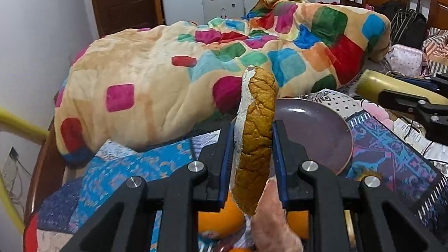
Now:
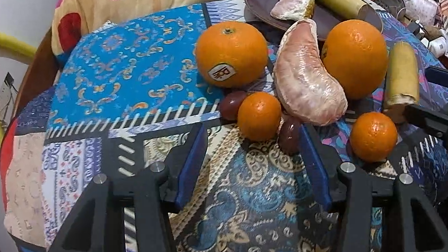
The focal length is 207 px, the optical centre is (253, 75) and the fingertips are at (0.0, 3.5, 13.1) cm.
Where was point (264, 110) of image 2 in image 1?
out of view
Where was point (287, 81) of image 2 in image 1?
[259, 235]
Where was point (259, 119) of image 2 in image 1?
out of view
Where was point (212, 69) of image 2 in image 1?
[203, 233]
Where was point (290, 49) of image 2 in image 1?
[261, 211]
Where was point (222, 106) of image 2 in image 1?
[214, 251]
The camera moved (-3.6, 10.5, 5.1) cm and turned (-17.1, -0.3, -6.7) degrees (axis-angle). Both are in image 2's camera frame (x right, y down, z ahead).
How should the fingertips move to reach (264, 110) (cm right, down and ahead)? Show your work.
In image 1: out of view, so can't triangulate
Depth ≈ 12.8 cm
Right of the camera = (x − centre x) × depth / focal length = (264 − 253) × 12.8 / 207 = 0.7 cm
Down from the camera = (y − centre y) × depth / focal length = (110 − 75) × 12.8 / 207 = 2.2 cm
Offset = (right, down, depth) − fingertips = (0.7, 2.2, 12.8) − (0.0, 3.5, 13.1) = (0.7, -1.3, -0.3) cm
Between the fingers? maybe
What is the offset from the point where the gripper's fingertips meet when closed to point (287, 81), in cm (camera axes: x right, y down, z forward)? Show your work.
In image 1: (259, 235)
Lens distortion: too large to triangulate
Depth ≈ 15.6 cm
Right of the camera = (x − centre x) × depth / focal length = (287 − 253) × 15.6 / 207 = 2.6 cm
Down from the camera = (y − centre y) × depth / focal length = (81 − 75) × 15.6 / 207 = 0.5 cm
Offset = (right, down, depth) − fingertips = (2.6, 0.5, 15.6) − (0.0, 3.5, 13.1) = (2.6, -3.0, 2.5) cm
Between the fingers? no
